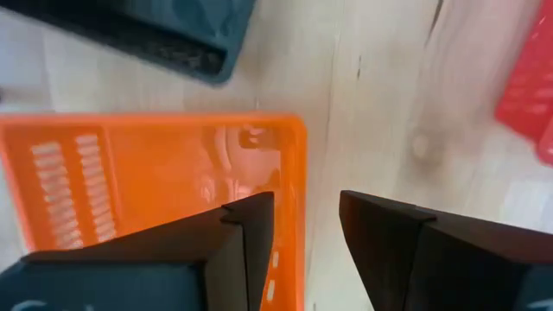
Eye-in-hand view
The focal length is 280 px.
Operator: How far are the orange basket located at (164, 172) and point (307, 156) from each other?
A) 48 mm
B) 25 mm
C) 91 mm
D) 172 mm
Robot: C) 91 mm
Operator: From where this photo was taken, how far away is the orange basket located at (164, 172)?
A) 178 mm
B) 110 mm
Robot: A) 178 mm
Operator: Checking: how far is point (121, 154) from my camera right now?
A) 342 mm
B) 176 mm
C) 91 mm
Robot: B) 176 mm
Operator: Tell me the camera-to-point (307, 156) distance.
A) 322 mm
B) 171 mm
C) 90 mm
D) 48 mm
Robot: B) 171 mm
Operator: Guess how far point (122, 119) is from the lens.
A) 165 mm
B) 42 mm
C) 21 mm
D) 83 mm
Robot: A) 165 mm
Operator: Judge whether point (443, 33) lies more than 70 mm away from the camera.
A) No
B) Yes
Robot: B) Yes
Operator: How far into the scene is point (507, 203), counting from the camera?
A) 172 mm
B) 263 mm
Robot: A) 172 mm
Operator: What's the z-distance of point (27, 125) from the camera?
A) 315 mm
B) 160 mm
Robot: B) 160 mm
